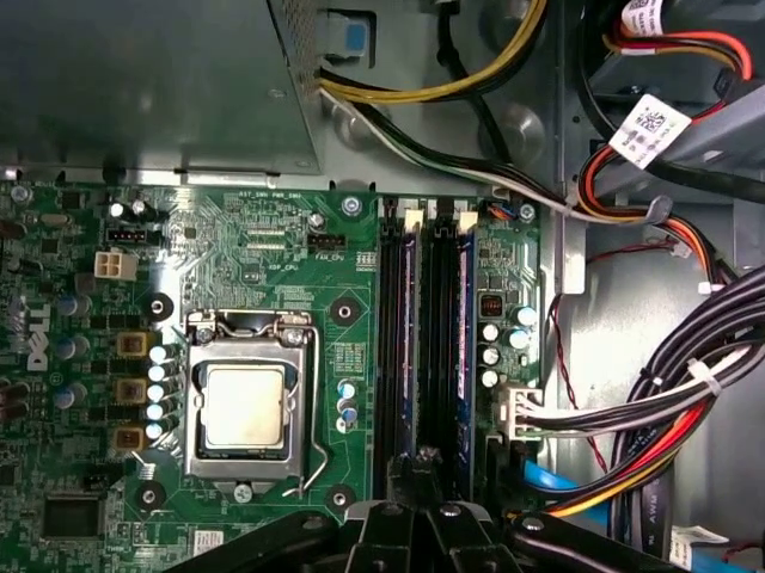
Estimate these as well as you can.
How much is the width of the white tag at (654,124) (millimeters)? Just the number. Answer: 13
I'd like to know the width of the silver square processor at (243,412). I need it in millimeters. Just the number. Answer: 30
Tell me the distance from the viewpoint to the white tag at (654,124). I need it in millimeters. Just the number. Answer: 123
